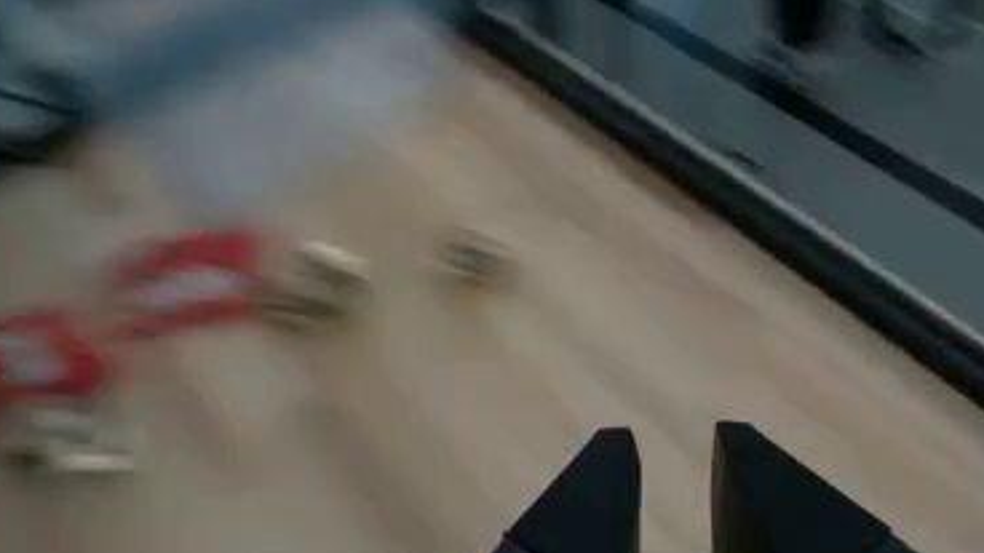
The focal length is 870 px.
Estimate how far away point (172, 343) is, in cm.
49.1
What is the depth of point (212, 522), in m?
0.42
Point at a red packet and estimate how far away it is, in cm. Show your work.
Location: (183, 287)
Edge pixels: (115, 296), (257, 269)
Apparent span = sqrt((257 - 115)**2 + (296 - 269)**2) = 145 px
True span ~ 8.4 cm
Distance from the camera = focal length * true span / apparent span = 870 * 8.4 / 145 = 50.4 cm
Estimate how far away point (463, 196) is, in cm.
55.9
